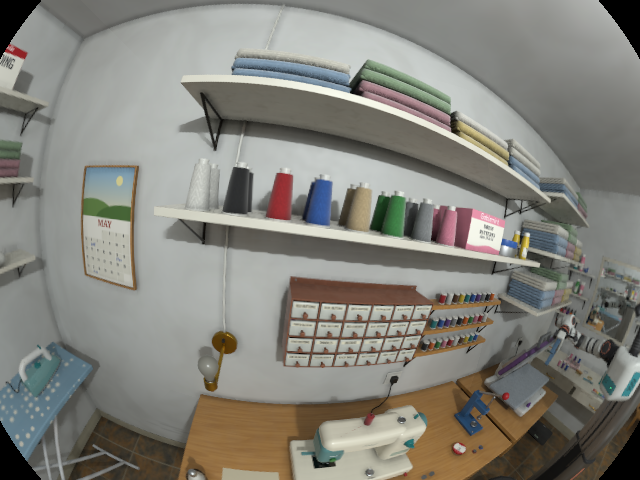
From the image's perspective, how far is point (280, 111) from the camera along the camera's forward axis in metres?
0.514

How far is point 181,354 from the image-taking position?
70.5cm

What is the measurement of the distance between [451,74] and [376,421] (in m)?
1.411

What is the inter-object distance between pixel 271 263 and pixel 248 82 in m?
0.528

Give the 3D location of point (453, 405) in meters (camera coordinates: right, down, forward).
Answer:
(0.740, 0.917, 0.825)

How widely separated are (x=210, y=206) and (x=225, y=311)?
0.408m

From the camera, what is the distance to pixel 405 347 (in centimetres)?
71.7

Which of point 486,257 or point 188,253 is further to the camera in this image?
point 188,253

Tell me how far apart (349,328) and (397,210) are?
39.2cm

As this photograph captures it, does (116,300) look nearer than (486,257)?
No

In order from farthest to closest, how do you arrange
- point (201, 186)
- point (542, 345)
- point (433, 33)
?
1. point (542, 345)
2. point (433, 33)
3. point (201, 186)

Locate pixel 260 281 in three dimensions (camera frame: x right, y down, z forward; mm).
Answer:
(-197, 138, 709)

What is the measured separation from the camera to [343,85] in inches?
16.69

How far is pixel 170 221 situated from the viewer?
2.026 ft

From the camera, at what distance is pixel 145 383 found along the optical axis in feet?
2.288

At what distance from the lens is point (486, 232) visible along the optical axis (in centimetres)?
55.0

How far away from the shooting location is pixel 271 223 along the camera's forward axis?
1.398 feet

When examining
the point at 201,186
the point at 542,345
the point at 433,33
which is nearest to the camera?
the point at 201,186

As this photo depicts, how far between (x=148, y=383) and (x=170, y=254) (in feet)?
2.464

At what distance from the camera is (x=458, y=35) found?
18.86 inches

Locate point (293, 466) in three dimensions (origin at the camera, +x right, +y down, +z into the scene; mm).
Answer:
(-92, 784, 475)

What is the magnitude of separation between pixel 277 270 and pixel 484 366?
160.9 cm

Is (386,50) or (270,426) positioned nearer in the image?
(386,50)
